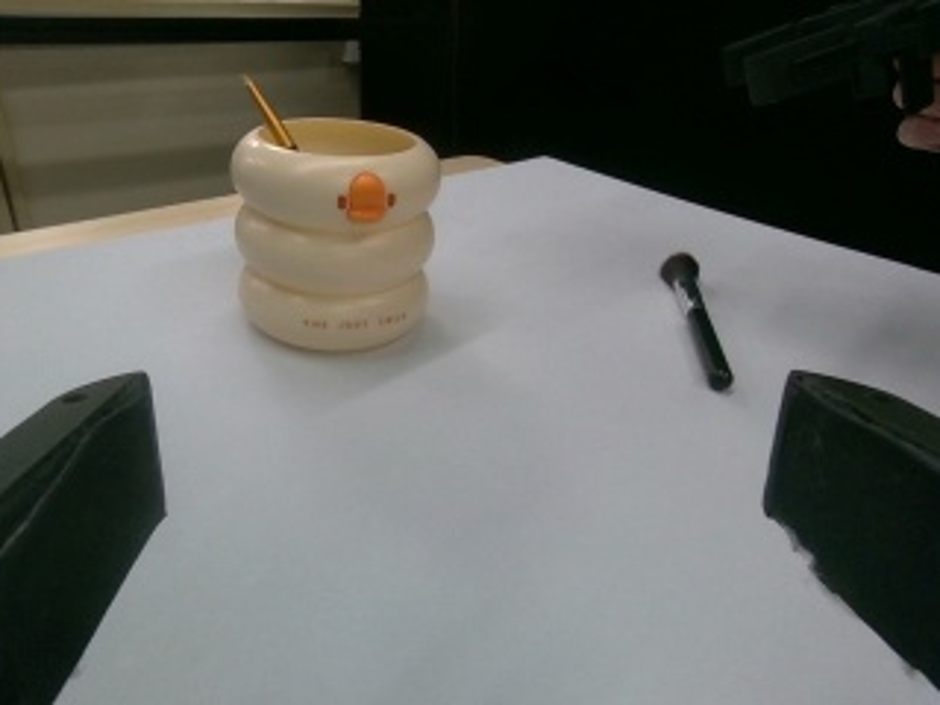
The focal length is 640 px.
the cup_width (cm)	9.7
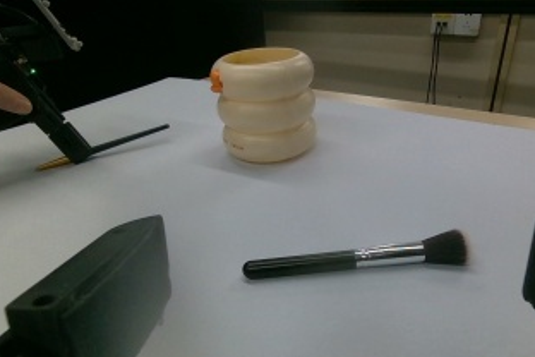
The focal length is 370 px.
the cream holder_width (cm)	9.4
